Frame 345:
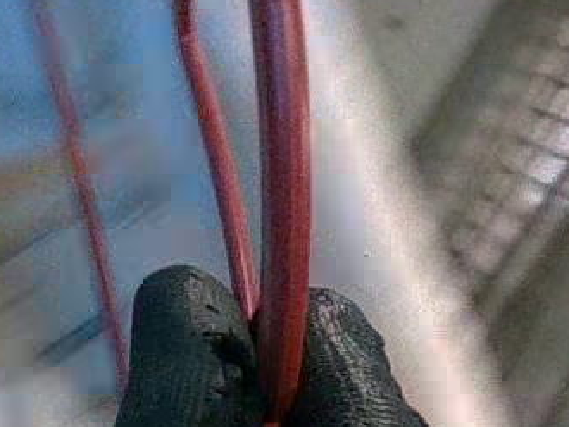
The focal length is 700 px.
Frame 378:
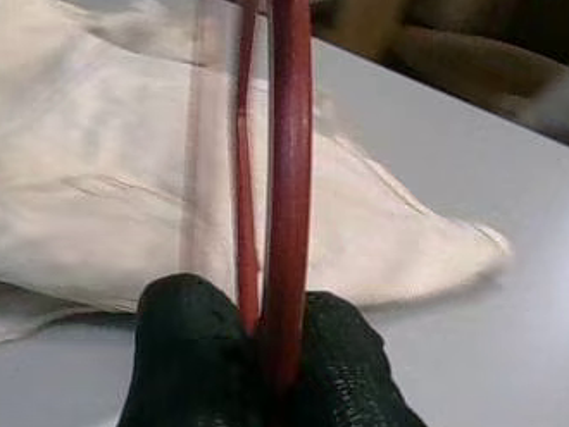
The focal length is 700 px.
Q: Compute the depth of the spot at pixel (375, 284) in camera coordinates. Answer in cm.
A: 41.5 centimetres.
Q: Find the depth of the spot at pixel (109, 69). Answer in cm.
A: 49.0 centimetres.
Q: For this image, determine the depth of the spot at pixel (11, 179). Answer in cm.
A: 39.0 centimetres.
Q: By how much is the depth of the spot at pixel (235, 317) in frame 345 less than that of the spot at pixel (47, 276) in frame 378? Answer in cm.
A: 20.4 centimetres.
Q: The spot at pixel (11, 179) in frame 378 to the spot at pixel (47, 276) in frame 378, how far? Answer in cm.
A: 12.9 centimetres.
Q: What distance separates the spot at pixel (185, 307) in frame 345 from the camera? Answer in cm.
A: 7.7 centimetres.
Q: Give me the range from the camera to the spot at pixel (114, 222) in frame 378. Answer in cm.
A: 31.7 centimetres.
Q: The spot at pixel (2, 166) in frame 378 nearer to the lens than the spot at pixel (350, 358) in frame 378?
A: No.
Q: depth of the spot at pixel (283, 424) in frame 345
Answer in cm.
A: 7.0 centimetres.
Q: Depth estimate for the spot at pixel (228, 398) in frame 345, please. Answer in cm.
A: 6.5 centimetres.
